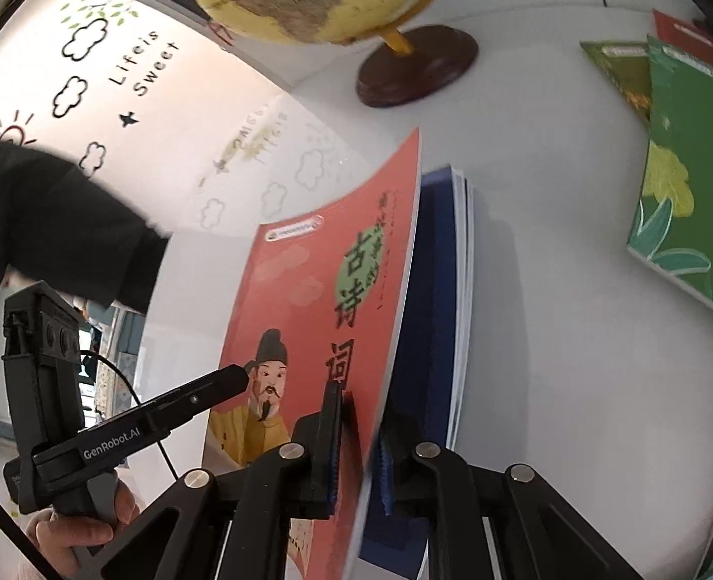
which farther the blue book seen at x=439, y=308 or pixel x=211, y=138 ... Pixel x=211, y=138.
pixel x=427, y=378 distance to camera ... 14 centimetres.
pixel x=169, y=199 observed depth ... 121 centimetres.
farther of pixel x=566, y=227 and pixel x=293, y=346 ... Pixel x=293, y=346.
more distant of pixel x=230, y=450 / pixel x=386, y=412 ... Pixel x=230, y=450.
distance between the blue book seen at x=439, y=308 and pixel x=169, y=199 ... 147 centimetres.
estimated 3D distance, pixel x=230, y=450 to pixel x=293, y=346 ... 9 centimetres.
